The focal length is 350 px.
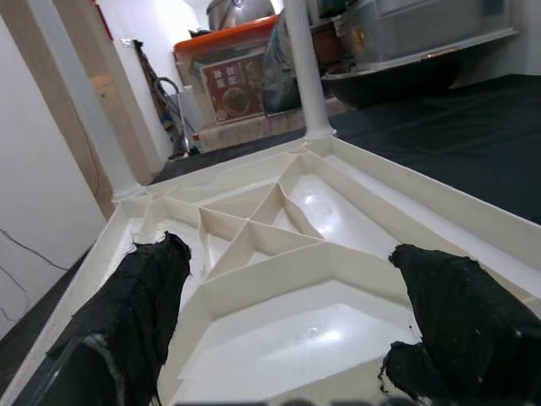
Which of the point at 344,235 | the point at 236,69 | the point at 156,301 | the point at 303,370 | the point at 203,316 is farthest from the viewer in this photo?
the point at 236,69

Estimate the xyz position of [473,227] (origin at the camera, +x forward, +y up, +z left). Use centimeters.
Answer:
(26.9, -2.0, -15.8)

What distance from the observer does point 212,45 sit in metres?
1.066

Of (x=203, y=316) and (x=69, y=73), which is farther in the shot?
(x=69, y=73)

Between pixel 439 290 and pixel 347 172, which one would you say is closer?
pixel 439 290

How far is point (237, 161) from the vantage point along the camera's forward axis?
0.557 metres

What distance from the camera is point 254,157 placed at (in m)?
0.560

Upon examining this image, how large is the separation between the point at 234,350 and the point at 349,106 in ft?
2.598

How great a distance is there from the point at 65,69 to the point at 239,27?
702mm

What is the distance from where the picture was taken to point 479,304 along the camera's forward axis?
6.8cm

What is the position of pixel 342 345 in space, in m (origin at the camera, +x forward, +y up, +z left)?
(0.211, -0.087, -0.043)

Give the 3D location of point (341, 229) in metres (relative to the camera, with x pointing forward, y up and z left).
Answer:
(0.335, -0.026, -0.067)

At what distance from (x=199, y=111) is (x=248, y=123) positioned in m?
0.181

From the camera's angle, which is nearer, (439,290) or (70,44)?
(439,290)

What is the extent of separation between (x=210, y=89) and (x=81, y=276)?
34.77 inches

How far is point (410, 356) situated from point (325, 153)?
48.4 centimetres

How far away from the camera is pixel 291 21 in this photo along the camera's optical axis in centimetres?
51.2

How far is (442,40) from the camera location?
0.723 meters

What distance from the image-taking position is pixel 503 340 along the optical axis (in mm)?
62

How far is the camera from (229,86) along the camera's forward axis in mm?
1100

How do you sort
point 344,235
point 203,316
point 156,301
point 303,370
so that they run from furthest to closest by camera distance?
point 344,235
point 203,316
point 303,370
point 156,301

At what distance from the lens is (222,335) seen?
0.790 ft

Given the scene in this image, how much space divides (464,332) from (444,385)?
17mm
